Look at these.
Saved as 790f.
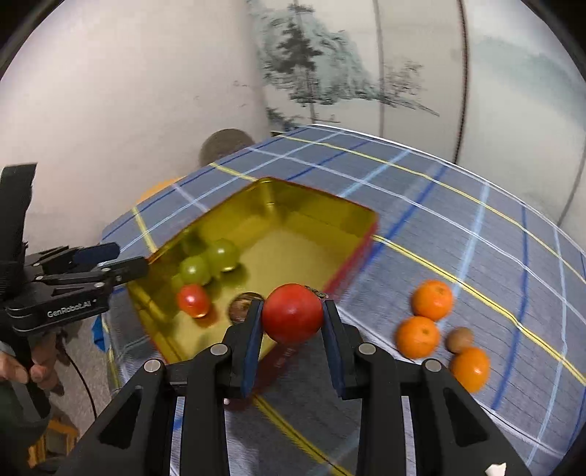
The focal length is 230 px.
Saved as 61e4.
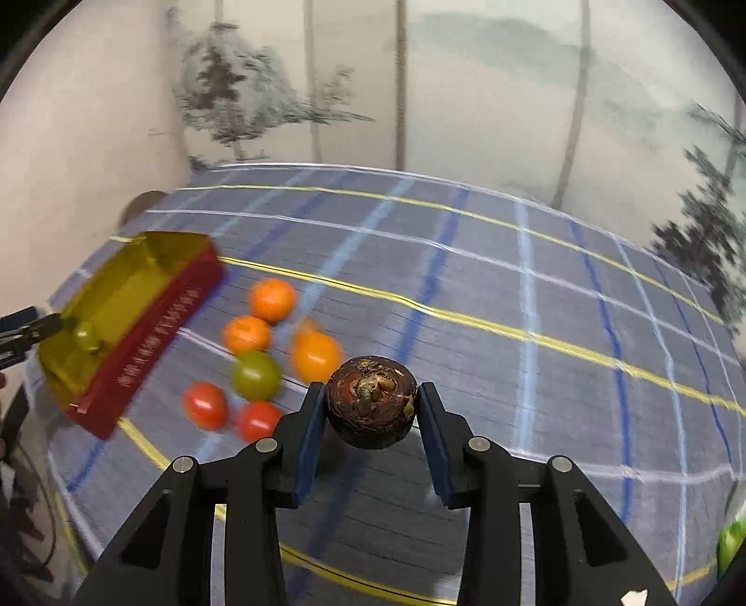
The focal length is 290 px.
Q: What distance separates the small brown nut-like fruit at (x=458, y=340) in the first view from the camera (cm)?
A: about 14.1 cm
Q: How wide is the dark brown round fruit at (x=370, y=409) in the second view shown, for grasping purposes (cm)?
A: about 3.5 cm
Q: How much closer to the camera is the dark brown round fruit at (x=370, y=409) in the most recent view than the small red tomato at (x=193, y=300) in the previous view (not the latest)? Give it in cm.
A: 9.8 cm
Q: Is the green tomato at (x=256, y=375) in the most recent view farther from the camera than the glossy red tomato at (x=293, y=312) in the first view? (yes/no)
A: yes
